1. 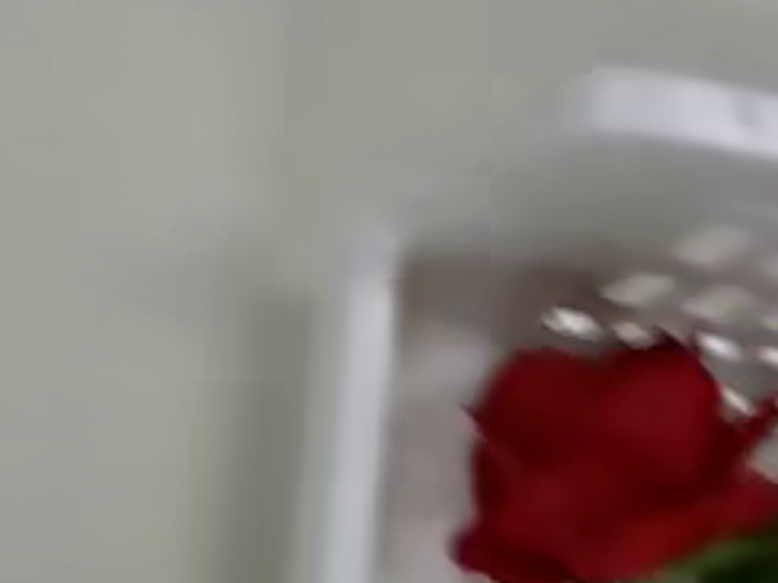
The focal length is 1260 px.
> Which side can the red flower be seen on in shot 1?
right
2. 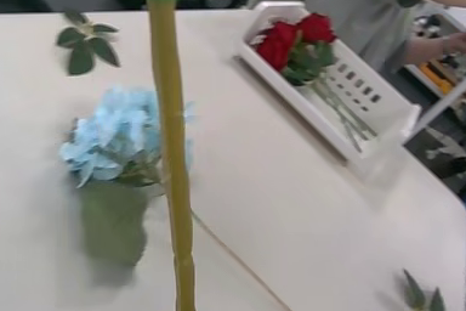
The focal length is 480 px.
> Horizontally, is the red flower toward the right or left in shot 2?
right
